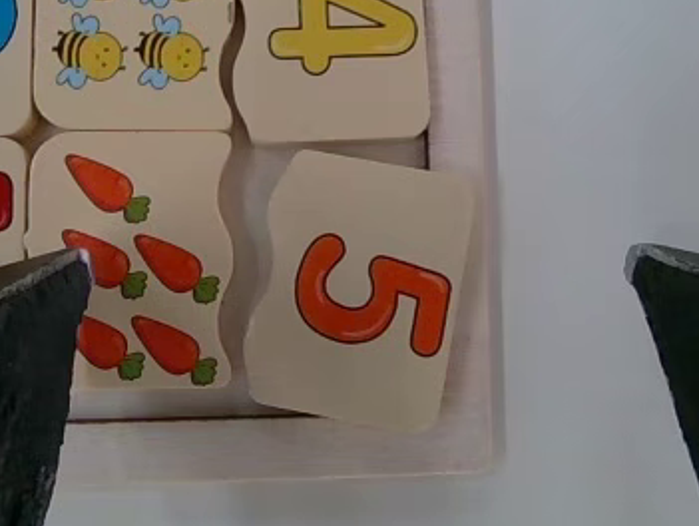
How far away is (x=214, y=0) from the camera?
106 mm

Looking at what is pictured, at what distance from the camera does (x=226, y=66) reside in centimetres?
11.0

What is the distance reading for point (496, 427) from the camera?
113 mm

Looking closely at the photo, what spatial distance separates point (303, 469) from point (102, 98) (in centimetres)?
5.9

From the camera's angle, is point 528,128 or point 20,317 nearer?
point 20,317

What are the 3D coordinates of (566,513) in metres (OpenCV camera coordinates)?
(0.031, 0.035, 0.114)

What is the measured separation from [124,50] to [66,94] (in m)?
0.010

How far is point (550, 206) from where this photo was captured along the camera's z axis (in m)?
0.114

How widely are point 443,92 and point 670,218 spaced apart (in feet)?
0.124

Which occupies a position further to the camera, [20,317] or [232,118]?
[232,118]

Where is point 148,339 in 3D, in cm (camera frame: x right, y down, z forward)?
(-2.8, 1.1, 10.5)

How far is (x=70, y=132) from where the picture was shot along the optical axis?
104mm

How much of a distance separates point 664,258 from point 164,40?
7.1 centimetres

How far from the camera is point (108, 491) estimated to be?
10.8 cm

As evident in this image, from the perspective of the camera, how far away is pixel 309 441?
110mm

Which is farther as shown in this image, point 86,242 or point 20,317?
point 86,242

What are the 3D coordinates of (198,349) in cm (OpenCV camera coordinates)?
(-2.1, 1.2, 10.6)

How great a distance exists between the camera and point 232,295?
10.8 cm

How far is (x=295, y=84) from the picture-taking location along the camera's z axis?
0.353 ft

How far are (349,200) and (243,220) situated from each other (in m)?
0.015

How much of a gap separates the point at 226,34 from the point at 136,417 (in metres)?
0.055
